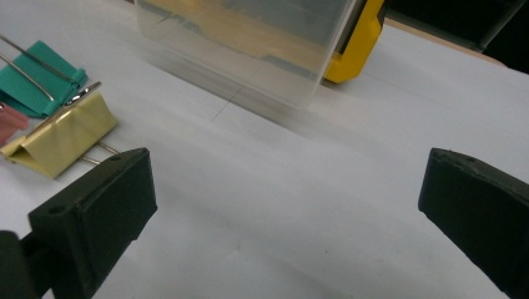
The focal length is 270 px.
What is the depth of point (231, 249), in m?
0.119
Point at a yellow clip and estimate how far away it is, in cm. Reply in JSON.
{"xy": [61, 136], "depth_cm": 11.9}
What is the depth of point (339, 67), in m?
0.200
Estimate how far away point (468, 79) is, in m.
0.289
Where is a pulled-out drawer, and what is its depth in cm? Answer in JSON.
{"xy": [250, 42], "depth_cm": 13.8}
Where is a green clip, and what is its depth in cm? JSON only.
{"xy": [40, 77], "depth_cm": 14.2}
